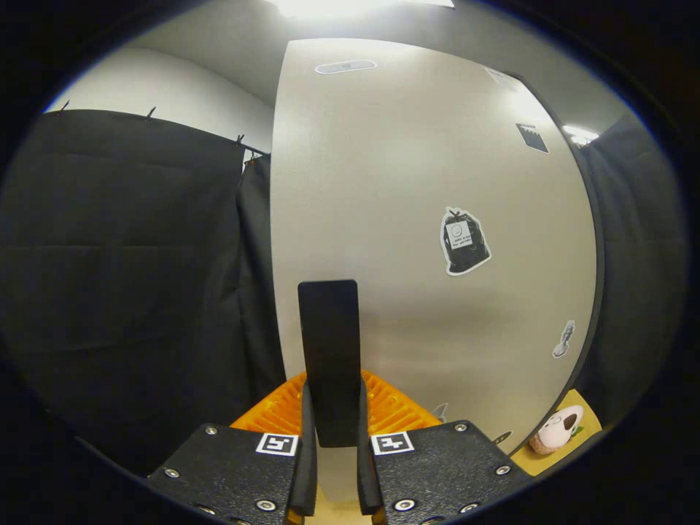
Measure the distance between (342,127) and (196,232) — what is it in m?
0.698

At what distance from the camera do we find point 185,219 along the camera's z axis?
1.965 ft

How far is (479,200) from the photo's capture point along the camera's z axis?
146mm

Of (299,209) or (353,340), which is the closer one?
(353,340)

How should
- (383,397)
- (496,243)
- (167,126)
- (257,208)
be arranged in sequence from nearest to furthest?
(383,397)
(496,243)
(167,126)
(257,208)

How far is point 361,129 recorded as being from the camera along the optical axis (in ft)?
0.550

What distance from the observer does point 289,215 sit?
7.02 inches

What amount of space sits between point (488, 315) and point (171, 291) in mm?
751

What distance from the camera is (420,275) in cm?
15.5

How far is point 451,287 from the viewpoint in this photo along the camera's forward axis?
15.0 cm

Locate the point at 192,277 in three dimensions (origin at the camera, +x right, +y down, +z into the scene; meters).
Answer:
(-0.511, 0.053, 0.631)

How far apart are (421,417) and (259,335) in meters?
0.864

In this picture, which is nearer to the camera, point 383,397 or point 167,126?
point 383,397

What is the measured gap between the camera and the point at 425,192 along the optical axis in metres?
0.154

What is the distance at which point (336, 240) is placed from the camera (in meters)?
0.170

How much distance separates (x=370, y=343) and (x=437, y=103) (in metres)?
0.237

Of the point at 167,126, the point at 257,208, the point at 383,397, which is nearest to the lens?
the point at 383,397

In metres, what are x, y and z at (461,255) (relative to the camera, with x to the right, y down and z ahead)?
(0.078, -0.006, 0.150)

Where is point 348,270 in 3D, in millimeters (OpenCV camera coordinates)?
(-1, 7, 167)

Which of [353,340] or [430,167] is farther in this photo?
[430,167]

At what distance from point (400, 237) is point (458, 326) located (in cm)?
8.3

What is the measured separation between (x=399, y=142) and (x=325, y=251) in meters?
0.115

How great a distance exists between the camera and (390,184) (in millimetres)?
160
